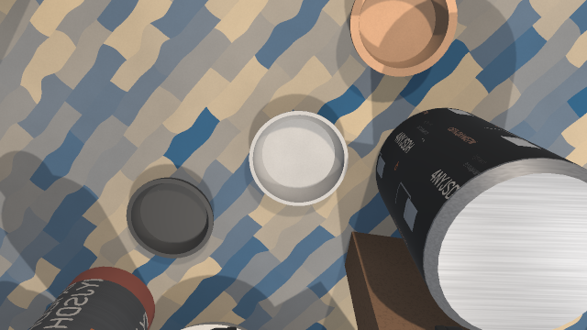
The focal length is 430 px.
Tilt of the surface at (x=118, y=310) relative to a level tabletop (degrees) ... 90
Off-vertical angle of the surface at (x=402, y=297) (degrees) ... 0
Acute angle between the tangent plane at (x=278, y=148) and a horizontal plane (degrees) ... 0
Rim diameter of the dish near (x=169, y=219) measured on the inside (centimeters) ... 4.7
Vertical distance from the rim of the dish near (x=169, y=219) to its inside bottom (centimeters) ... 0.8
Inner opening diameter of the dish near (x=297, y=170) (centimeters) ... 5.2
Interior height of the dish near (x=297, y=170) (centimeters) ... 1.1
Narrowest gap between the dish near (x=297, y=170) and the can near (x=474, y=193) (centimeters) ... 1.8
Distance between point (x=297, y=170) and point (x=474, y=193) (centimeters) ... 12.5
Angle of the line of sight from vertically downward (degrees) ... 17
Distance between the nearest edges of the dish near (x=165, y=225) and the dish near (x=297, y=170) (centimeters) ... 3.2
